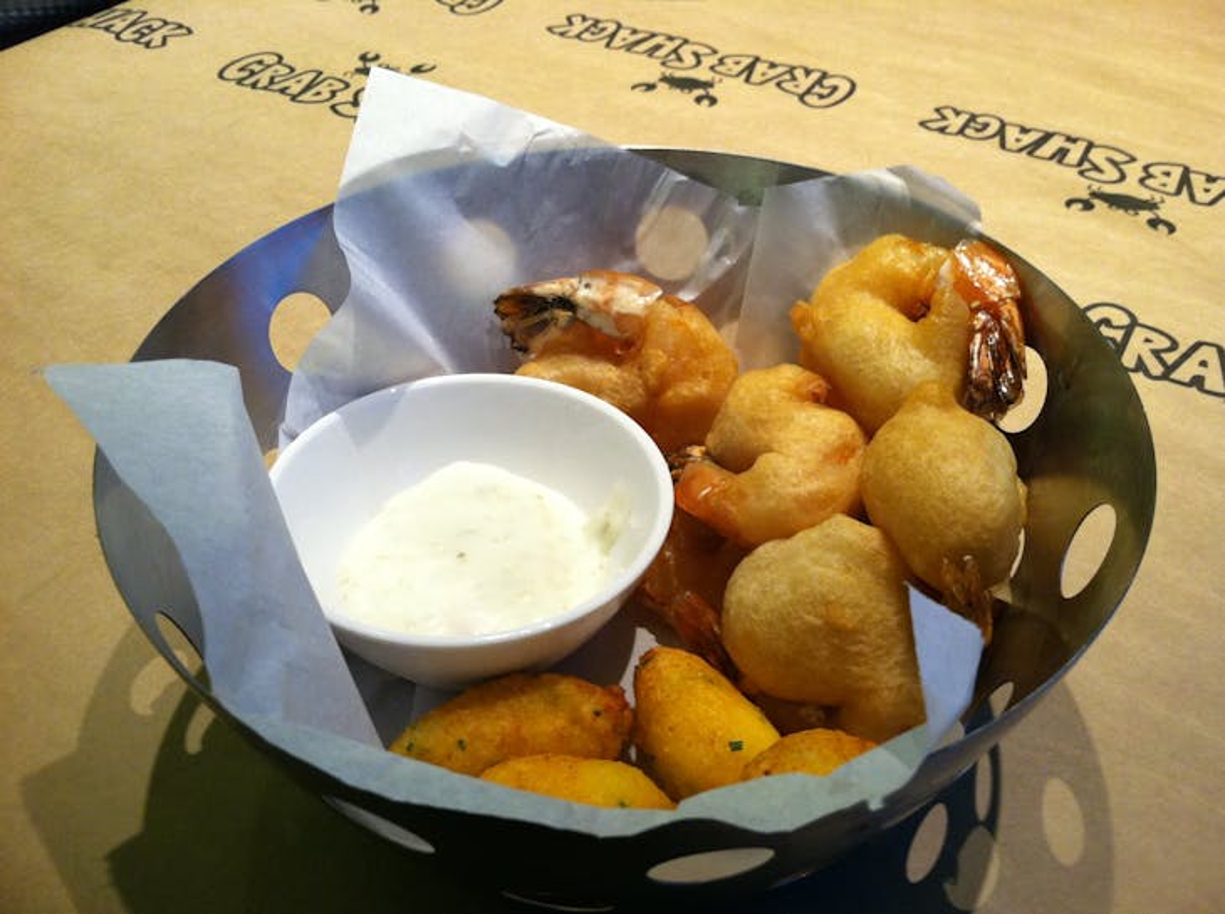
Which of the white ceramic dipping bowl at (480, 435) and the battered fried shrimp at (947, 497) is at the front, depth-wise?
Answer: Should be the battered fried shrimp.
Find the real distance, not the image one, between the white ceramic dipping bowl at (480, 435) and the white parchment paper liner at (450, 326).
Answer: Looks like 1.0in.
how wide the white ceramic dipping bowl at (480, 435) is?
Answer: Maybe 3.4in.
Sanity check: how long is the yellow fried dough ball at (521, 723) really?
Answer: Around 1.7in, longest side.
